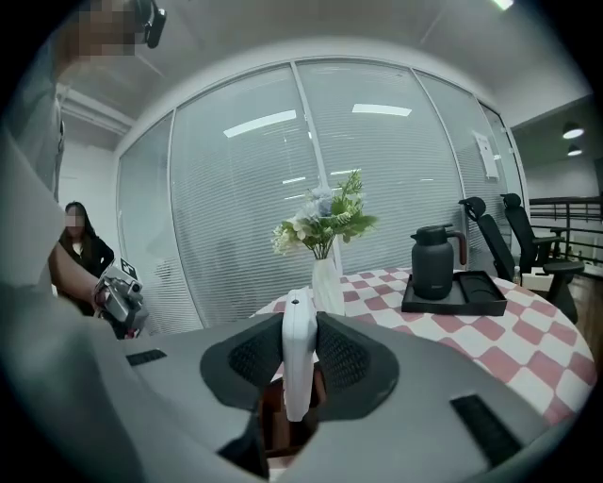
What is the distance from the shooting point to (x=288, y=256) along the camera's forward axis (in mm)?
826

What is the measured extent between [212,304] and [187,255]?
0.398 meters

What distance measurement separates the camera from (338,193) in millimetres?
237

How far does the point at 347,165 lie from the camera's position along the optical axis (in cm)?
73.9

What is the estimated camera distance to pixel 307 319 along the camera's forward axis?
0.098 meters

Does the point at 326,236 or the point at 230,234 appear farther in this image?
the point at 230,234

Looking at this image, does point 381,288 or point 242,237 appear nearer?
point 381,288

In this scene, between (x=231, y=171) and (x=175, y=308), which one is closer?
(x=231, y=171)

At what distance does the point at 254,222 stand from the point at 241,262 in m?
0.268

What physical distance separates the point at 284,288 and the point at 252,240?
1.153ft

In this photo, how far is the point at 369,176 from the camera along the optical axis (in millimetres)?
735

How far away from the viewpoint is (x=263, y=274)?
0.846 m

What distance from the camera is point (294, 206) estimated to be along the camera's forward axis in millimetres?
794

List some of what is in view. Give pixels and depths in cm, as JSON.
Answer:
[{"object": "remote control", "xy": [298, 363], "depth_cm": 9.2}]

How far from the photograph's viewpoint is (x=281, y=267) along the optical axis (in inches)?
32.88

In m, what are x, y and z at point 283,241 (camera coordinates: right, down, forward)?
(-0.040, -0.002, 0.294)

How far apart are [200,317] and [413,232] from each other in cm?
163.7

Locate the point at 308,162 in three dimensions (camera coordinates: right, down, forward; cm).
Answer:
(3.5, -46.0, 76.1)
